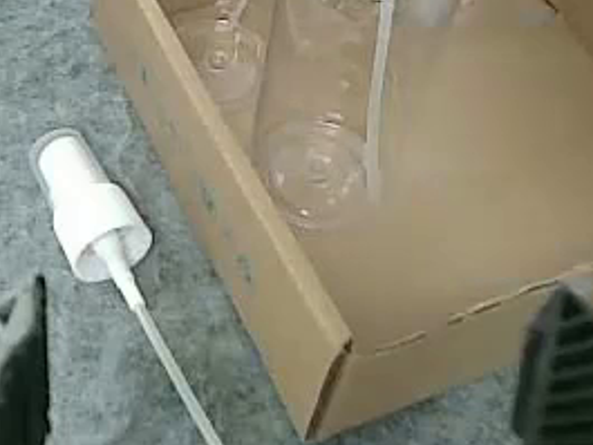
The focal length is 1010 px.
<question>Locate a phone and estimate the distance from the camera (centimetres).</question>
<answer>I can't see the phone here.</answer>
<question>i need the depth for the spot at pixel (222, 101)
Reply in plain English.</question>
<answer>I'd estimate 28.0 cm.</answer>
<question>Checking: how far is the cardboard box at pixel (220, 188) from my camera right now? Reply in plain English.</question>
<answer>About 22.7 cm.</answer>
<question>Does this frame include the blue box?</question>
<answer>no</answer>
